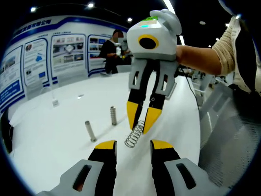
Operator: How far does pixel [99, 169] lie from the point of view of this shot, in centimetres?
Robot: 4.6 cm or so.
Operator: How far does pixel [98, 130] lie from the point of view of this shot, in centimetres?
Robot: 22.3 cm or so.
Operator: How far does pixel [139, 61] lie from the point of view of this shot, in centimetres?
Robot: 14.5 cm or so.
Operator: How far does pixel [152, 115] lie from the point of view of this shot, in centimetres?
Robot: 12.5 cm or so.
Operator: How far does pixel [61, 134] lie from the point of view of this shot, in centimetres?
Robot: 18.0 cm or so.
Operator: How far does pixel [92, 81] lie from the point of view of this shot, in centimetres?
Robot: 86.1 cm or so.
